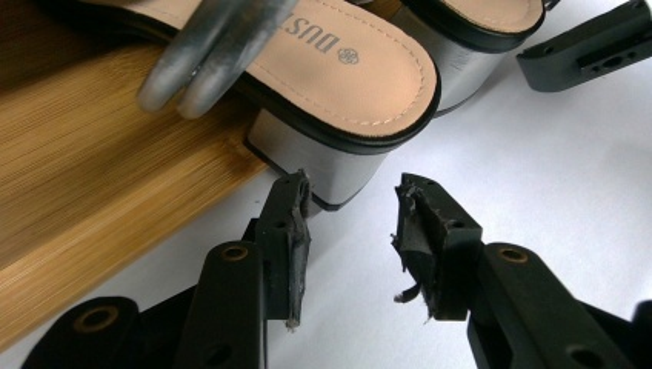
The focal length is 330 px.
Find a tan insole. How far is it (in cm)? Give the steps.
Pixel: (340, 62)
Edges: (318, 118), (382, 21)
Apparent size = sqrt((382 - 318)**2 + (118 - 21)**2) = 116 px
Actual size ~ 3.4 cm
Depth = focal length * actual size / apparent size = 330 * 3.4 / 116 = 9.7 cm
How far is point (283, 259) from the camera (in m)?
0.07
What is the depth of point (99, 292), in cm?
11.7
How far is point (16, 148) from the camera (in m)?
0.12
